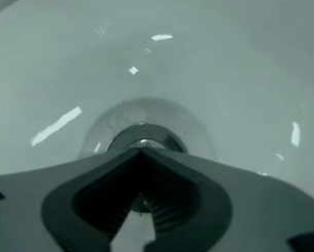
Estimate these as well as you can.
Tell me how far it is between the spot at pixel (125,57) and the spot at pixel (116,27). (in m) 0.076 meters
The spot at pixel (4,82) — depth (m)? 0.270 meters
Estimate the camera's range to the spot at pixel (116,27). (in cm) 28.0 centimeters
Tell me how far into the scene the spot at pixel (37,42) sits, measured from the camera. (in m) 0.266 meters
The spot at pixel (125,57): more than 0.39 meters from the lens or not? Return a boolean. false
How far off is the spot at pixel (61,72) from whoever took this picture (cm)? 28.7 centimeters
